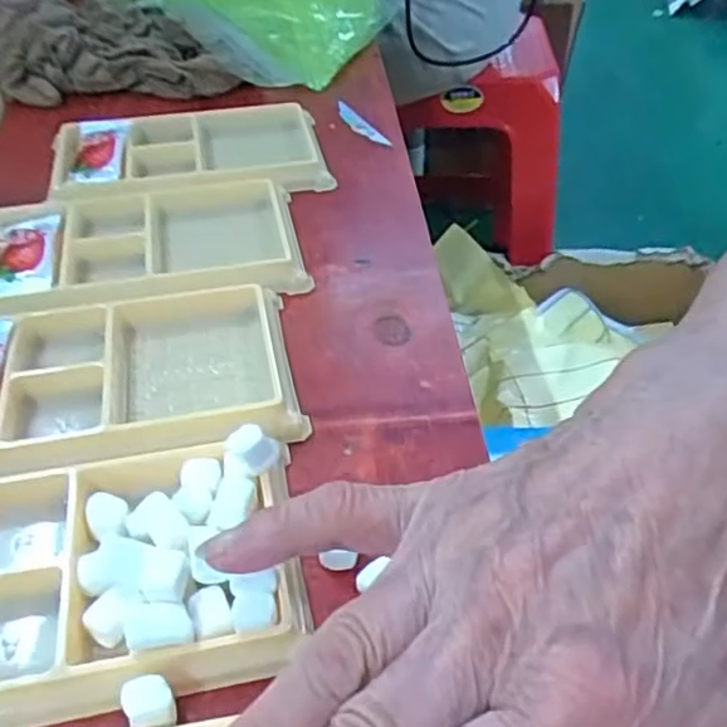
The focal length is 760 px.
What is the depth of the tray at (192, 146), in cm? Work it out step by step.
Edges: (53, 155), (320, 148)
Real span: about 13.3 cm
Span in the image = sqrt((320 - 53)^2 + (155 - 148)^2) = 267 px
Distance from the camera = focal length * real span / span in the image = 760 * 13.3 / 267 = 37.9 cm
